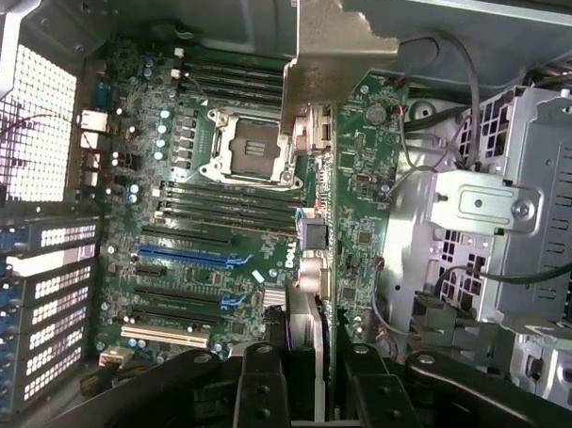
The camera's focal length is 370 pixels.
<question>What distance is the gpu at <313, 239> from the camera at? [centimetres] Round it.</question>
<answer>Around 13 centimetres</answer>
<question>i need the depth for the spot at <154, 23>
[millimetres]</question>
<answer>Around 332 millimetres</answer>
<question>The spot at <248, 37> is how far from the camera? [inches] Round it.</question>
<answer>Around 13 inches</answer>
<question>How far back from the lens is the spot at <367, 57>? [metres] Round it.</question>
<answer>Around 0.09 metres</answer>
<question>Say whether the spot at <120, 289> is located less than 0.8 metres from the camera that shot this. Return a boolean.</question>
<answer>True</answer>
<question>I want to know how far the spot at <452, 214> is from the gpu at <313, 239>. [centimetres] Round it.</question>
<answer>Around 21 centimetres</answer>
